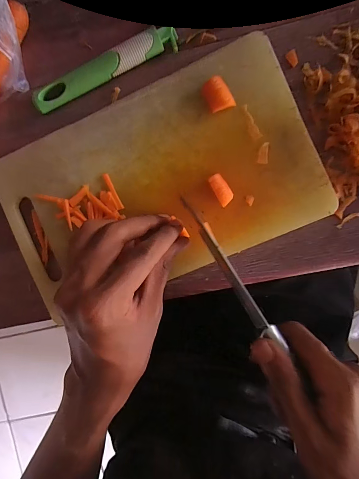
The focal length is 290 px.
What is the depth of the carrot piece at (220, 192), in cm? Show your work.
Opposite edges: (213, 174), (229, 203)
Physical size ≈ 2.5 cm
Size in pixels = sqrt((229 - 213)^2 + (203 - 174)^2) = 33 px
Distance = focal length * physical size / size in pixels = 290 * 2.5 / 33 = 22.0 cm
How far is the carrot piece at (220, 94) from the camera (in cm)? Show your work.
Opposite edges: (210, 78), (225, 109)
Physical size ≈ 2.6 cm
Size in pixels = sqrt((225 - 210)^2 + (109 - 78)^2) = 34 px
Distance = focal length * physical size / size in pixels = 290 * 2.6 / 34 = 22.2 cm
